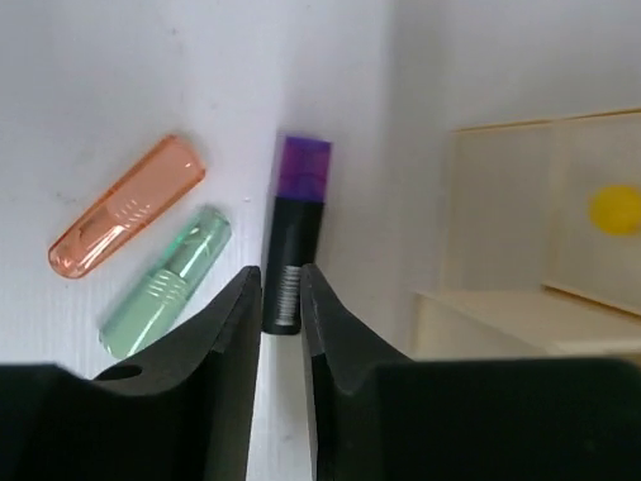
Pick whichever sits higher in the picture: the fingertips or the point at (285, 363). the fingertips
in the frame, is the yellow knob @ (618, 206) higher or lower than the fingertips higher
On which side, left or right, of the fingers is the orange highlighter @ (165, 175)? left
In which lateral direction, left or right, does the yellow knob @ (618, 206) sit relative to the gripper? right
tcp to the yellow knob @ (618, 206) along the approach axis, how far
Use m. 0.037
